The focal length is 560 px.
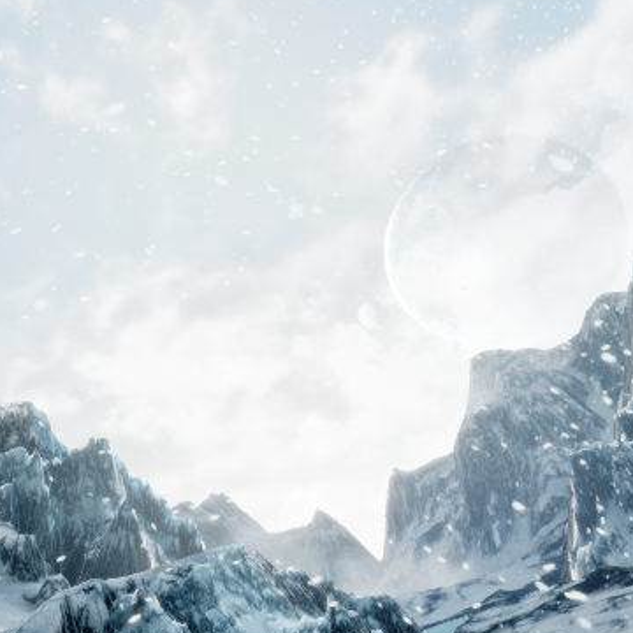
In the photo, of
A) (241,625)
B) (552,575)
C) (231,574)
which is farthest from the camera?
(552,575)

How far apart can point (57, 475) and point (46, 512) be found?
2.76 meters

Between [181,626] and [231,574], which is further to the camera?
[231,574]

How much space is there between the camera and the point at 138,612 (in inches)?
439

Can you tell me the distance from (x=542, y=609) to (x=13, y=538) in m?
23.7

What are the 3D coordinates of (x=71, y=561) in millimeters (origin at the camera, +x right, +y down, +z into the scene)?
(-11068, 10736, 24851)

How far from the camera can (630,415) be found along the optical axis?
49694 millimetres

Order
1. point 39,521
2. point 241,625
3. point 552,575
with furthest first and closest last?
point 552,575
point 39,521
point 241,625

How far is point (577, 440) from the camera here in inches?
3302

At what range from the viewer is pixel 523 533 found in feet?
257

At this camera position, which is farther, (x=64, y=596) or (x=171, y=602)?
(x=171, y=602)

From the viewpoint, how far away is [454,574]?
282ft

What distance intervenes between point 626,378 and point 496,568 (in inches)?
1316

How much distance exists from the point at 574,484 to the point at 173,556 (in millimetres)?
29565

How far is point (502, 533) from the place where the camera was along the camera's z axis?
8213 centimetres

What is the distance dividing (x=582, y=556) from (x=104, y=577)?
98.3 feet

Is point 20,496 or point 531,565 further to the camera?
point 531,565

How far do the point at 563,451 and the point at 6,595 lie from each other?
7689cm

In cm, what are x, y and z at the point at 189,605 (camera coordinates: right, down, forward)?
(-279, 595, 1212)

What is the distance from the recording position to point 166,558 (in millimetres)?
29395

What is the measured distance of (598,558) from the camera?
38.0 metres

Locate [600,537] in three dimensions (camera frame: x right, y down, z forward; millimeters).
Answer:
(17443, 13636, 40004)

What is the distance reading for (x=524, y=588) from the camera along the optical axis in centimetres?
5409
